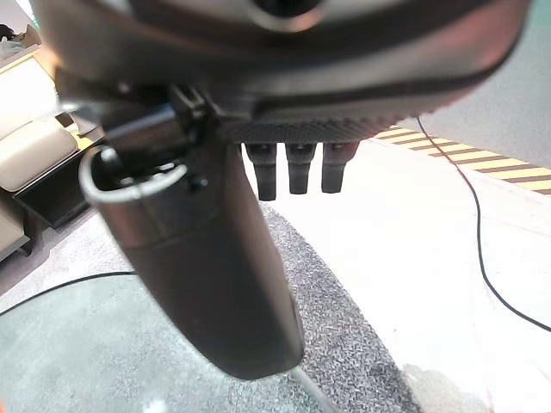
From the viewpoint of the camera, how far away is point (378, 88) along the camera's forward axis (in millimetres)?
63

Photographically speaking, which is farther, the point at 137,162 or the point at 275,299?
the point at 275,299

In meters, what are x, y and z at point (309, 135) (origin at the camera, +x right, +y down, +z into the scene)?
(0.009, -0.021, 0.066)

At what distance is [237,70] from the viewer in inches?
2.12

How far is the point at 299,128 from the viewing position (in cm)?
6.3

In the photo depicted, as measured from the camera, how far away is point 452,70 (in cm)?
6.5

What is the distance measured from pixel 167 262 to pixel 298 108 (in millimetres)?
50

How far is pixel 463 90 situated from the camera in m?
0.070

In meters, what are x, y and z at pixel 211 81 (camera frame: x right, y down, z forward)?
(-0.013, -0.027, 0.052)

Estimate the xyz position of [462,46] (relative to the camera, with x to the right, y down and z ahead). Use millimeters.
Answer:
(44, -40, 61)

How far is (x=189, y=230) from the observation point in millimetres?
65

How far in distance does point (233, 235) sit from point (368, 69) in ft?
0.178

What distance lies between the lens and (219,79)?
5.2cm

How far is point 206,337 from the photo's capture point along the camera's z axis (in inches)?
3.36

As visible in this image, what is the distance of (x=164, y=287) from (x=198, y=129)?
0.044m

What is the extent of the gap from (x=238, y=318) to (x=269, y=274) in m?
0.017

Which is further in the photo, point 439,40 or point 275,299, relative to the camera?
point 275,299

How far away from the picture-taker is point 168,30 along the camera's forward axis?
2.00 inches

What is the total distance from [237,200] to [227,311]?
3.4 centimetres
